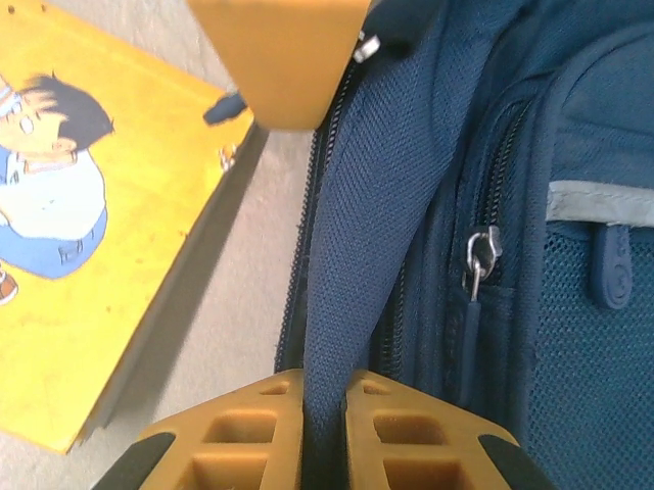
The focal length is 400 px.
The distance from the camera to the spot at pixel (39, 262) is 0.137m.
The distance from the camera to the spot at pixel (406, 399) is 0.075m.
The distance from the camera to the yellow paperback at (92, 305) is 0.137m.
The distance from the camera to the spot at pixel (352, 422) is 0.069m.
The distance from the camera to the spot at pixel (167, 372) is 0.156m.
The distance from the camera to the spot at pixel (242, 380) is 0.162m.
